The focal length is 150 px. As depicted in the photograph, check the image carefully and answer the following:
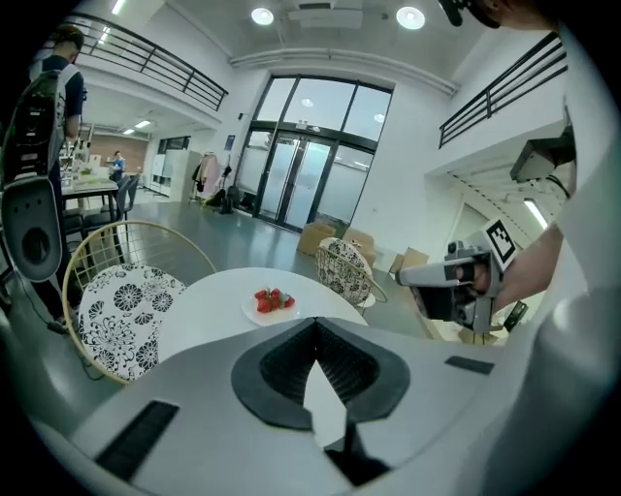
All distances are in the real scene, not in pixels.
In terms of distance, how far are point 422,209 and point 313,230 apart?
2.52m

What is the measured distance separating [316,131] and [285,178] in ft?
4.72

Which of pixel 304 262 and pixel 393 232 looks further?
pixel 393 232

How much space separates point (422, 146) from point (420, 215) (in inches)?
62.89

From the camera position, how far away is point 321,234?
2.54 m

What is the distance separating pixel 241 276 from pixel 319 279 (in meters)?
0.58

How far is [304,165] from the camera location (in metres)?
3.39

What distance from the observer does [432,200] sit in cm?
270.1

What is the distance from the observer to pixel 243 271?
451mm

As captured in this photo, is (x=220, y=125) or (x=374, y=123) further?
(x=220, y=125)

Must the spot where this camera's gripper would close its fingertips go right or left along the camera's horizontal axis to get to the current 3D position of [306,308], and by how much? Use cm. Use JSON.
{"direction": "left", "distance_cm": 2.7}

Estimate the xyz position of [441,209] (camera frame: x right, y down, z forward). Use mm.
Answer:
(2938, -857, 2694)

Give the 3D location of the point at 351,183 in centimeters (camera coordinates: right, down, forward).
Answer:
(92.5, -152.5, 330.3)

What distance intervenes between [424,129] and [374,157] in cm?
148.5

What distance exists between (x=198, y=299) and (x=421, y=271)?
1.425ft

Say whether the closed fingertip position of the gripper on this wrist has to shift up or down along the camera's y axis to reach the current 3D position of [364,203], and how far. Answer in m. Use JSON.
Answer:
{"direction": "up", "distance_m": 1.011}

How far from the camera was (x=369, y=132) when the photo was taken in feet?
9.40

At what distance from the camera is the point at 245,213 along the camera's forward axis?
3905 millimetres

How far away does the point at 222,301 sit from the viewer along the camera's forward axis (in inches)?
12.06

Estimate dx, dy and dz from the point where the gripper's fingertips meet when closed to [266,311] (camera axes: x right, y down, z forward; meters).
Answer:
(-0.116, 0.097, 0.206)

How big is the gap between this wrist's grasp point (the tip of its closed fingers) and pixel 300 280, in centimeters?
41.7

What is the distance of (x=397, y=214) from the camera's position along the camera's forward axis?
297.7 centimetres

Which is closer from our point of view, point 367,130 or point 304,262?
point 304,262

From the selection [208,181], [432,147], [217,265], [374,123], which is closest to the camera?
[217,265]

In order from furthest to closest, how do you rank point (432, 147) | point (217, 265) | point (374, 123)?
point (374, 123)
point (432, 147)
point (217, 265)

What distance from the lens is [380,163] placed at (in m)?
2.80

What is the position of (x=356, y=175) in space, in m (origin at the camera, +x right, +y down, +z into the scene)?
(1.038, -1.706, 3.237)
